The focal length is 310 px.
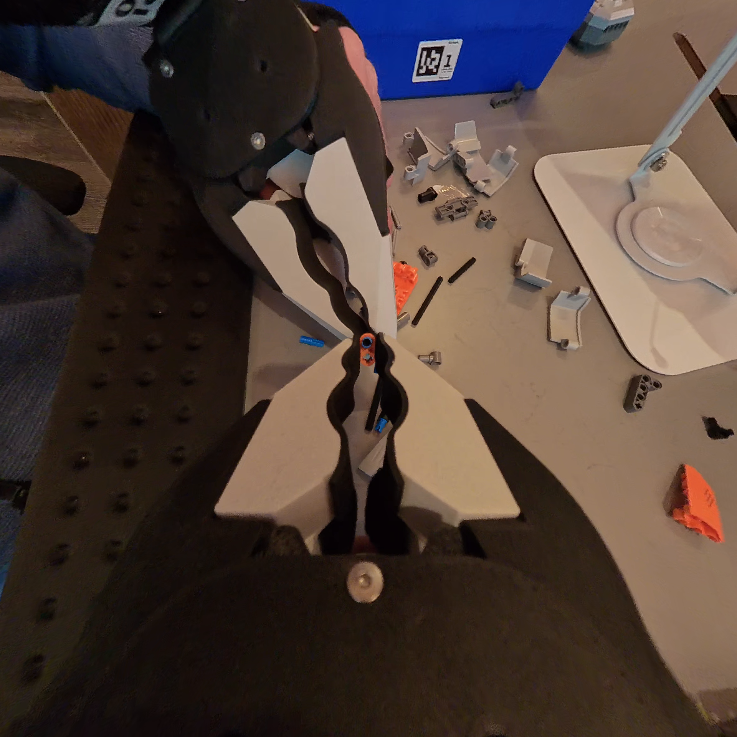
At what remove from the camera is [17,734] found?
0.126 metres

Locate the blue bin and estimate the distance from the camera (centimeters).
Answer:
(458, 40), 26.9 centimeters

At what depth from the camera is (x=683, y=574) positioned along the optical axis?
18.9 cm

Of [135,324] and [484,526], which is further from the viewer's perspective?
[135,324]

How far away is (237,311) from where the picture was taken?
203mm

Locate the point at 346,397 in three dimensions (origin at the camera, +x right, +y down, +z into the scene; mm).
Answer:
(-7, 10, 104)

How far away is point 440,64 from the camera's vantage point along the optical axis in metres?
0.285

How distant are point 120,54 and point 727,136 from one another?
0.583 metres

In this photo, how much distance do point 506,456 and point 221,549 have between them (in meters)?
0.065

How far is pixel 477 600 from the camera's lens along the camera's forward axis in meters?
0.047

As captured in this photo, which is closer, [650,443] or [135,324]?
[135,324]

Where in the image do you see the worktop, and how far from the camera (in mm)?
[498,359], 226 mm

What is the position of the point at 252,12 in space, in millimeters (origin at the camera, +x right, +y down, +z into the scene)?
(-41, -127, 110)

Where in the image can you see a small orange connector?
[366, 350]

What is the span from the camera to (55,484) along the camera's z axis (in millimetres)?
155

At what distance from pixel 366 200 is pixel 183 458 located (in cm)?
15.9

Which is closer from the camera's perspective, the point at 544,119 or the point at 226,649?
the point at 226,649

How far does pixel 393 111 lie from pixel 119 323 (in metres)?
0.306

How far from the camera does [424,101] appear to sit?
0.311 meters

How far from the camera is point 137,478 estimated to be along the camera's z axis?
0.524 feet
